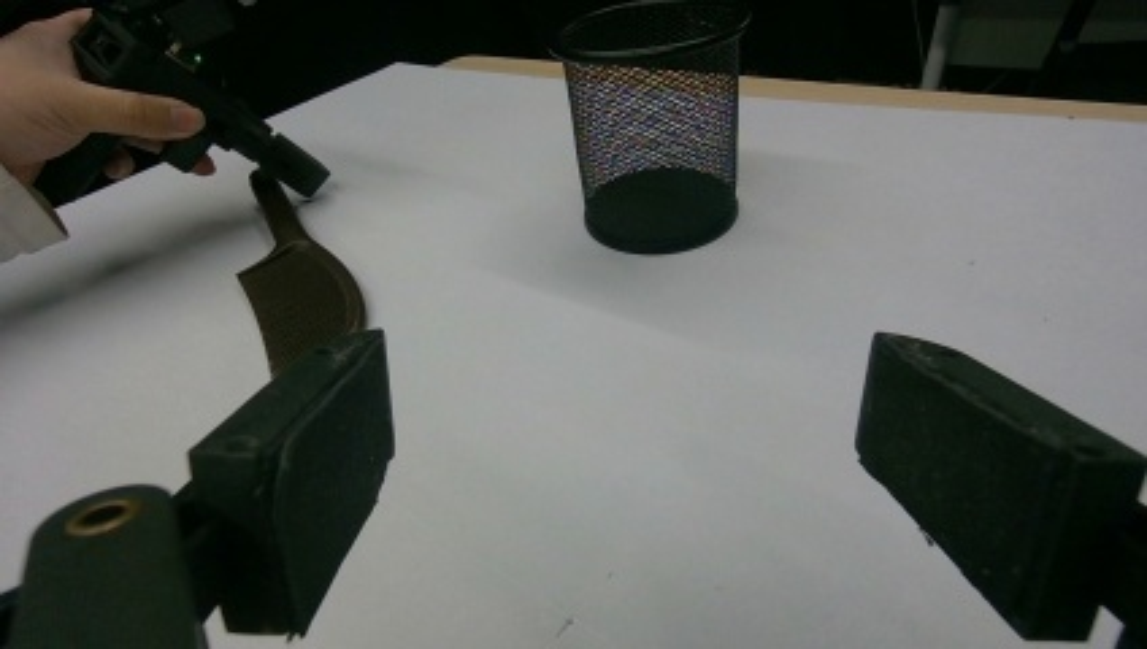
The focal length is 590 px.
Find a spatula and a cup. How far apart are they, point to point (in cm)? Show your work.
Spatula: pixel (298, 290), depth ≈ 30.5 cm
Cup: pixel (656, 128), depth ≈ 25.4 cm
Offset across the image ≈ 19.1 cm
Depth offset = 30.5 − 25.4 = 5.1 cm
Straight-line distance = √(offset across the image² + depth offset²) = √(19.1² + 5.1²) = 19.8 cm
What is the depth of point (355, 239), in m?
0.351
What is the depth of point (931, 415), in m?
0.081
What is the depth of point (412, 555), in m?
0.186
